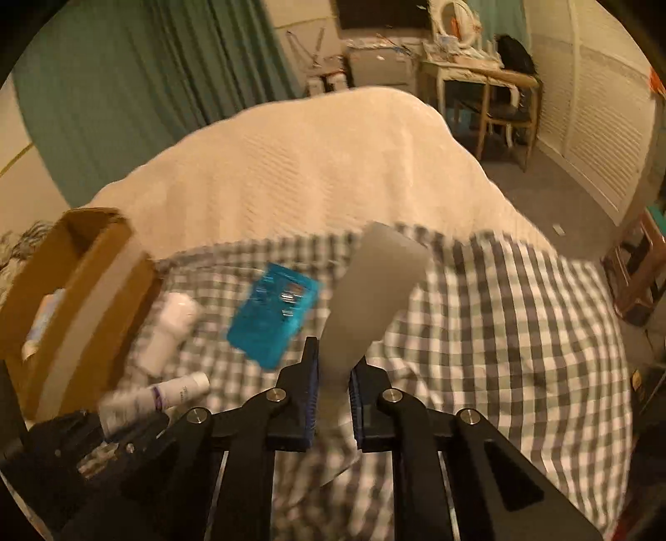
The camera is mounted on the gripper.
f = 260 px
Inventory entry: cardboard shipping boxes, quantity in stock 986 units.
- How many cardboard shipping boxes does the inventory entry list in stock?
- 986 units
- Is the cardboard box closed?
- No, it is open at the top.
- In the actual world, the grey squeeze bottle at (x=375, y=287) is how far from the white bottle at (x=171, y=329)? A rough figure will do. Write numbers in words.
- twenty-five centimetres
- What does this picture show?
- A black gripper holds a pale, elongated object over a bed with checked and cream covers, with a cardboard box and other small items nearby.
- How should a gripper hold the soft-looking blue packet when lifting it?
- Gently, by its edge
